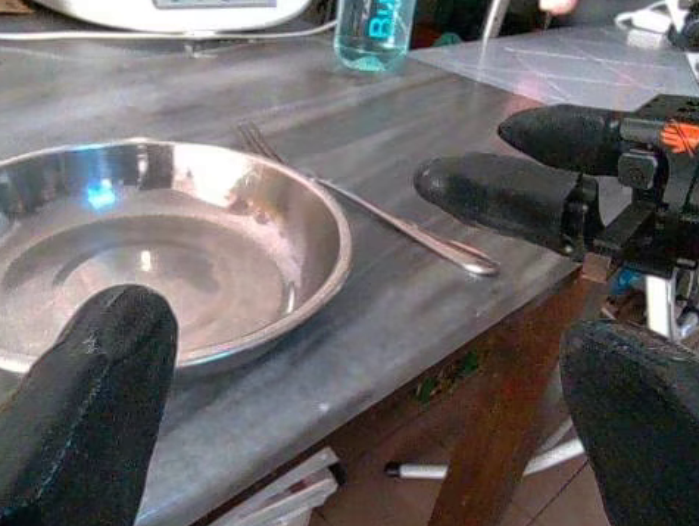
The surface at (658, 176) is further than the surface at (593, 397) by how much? How much farther the surface at (658, 176) is than the surface at (593, 397) from the camera: 0.116 meters.
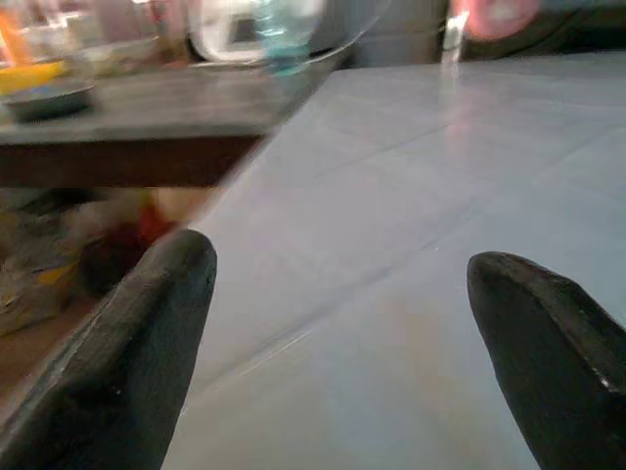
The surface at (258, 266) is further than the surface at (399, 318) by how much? How much farther the surface at (258, 266) is than the surface at (399, 318) from the camera: 0.037 meters.
